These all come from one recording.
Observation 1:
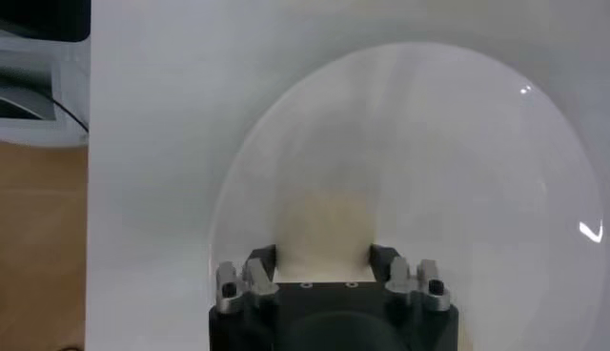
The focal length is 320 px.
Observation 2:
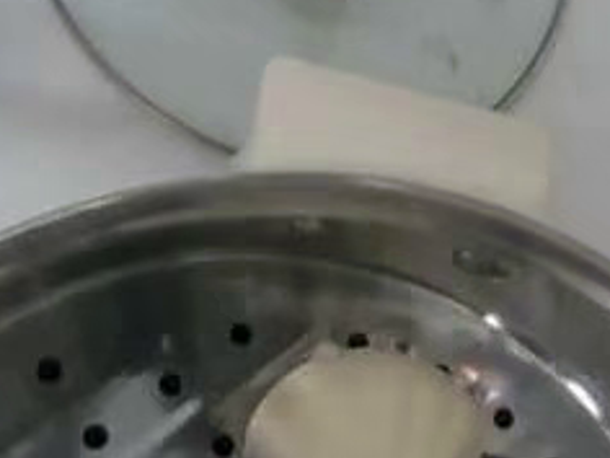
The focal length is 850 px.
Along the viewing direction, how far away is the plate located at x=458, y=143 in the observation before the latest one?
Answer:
About 249 mm
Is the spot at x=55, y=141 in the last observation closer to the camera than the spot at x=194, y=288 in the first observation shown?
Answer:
No
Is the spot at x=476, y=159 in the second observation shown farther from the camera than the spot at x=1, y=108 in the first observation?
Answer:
No
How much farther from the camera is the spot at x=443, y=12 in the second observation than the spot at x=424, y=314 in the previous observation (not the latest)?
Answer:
299 mm
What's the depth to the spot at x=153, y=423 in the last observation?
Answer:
About 238 mm
